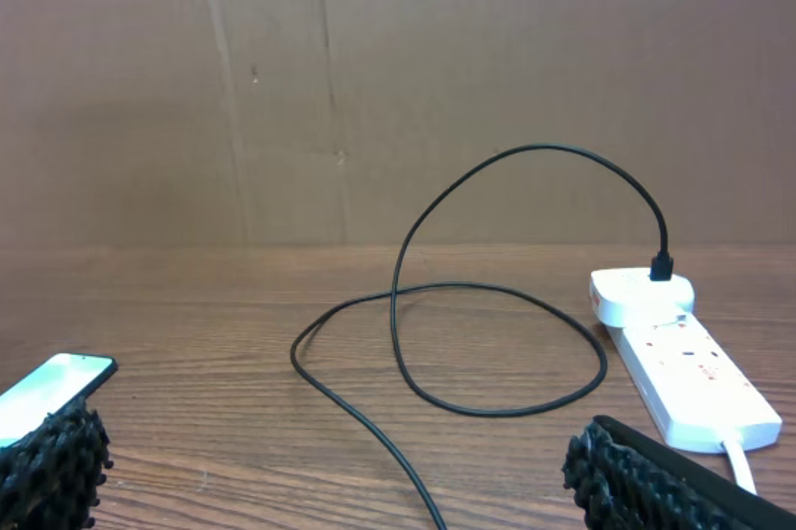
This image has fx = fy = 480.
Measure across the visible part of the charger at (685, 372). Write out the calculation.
Physical size: about 17.1 cm
Endpoints: (616, 269), (750, 470)
Apparent size = sqrt((750 - 616)^2 + (470 - 269)^2) = 242 px
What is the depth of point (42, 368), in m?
0.45
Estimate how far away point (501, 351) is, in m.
0.41
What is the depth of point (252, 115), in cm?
62.0
